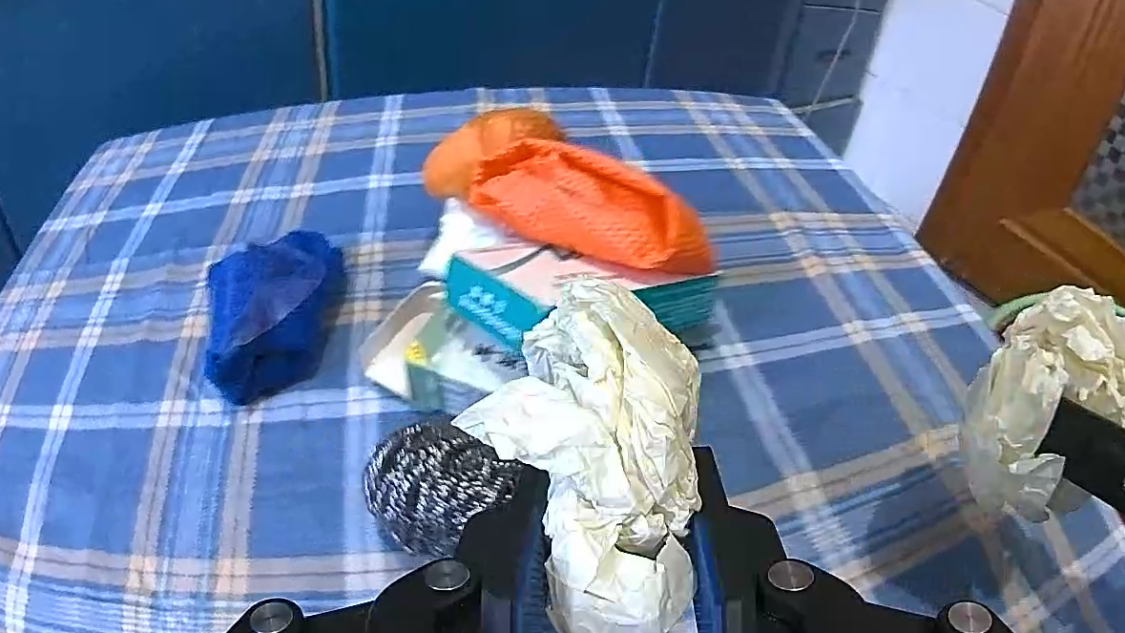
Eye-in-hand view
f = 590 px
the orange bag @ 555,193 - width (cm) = 3.4
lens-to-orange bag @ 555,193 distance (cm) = 19.3
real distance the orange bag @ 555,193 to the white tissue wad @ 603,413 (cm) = 11.3
